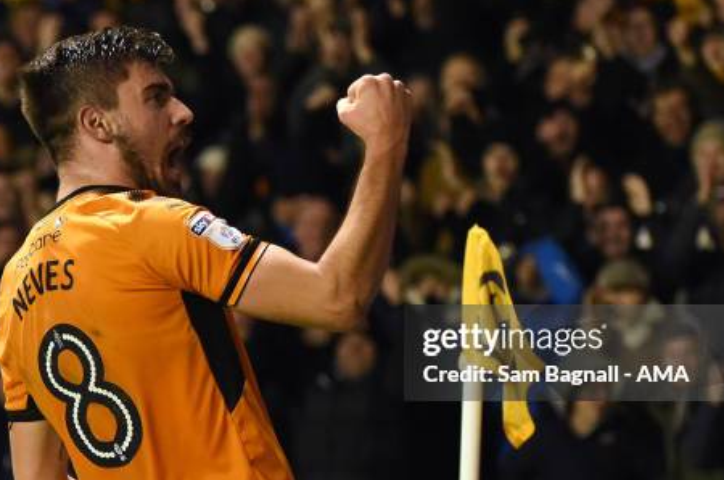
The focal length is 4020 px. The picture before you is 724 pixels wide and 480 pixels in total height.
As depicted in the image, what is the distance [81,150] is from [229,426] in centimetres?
66

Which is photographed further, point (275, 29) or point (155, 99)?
point (275, 29)

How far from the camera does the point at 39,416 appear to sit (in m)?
8.06

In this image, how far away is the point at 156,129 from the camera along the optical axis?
7.62m

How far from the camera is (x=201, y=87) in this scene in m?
21.1

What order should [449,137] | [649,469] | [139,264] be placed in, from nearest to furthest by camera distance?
[139,264], [649,469], [449,137]

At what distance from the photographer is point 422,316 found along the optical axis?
690 inches

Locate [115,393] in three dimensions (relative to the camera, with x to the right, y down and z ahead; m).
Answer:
(-0.46, 0.28, 7.42)

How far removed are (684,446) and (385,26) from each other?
550 centimetres

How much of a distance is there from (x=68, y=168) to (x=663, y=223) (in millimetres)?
9935

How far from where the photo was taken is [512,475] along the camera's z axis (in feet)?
54.8

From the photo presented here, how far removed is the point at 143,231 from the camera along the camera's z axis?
23.7ft

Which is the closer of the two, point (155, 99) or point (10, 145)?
point (155, 99)

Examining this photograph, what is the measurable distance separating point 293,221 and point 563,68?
147 cm

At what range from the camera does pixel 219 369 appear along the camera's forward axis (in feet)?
24.3

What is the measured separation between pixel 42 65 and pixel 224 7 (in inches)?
572

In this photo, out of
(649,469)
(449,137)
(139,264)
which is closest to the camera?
(139,264)

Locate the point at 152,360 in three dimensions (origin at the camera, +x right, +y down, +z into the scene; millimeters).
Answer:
(-383, 219, 7340)

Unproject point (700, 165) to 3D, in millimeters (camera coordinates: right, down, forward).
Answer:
(1473, -325, 17503)

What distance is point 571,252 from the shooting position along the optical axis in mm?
17434

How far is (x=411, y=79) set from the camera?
66.3 feet

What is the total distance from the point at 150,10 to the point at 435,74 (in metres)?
2.99

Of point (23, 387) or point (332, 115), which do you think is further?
point (332, 115)
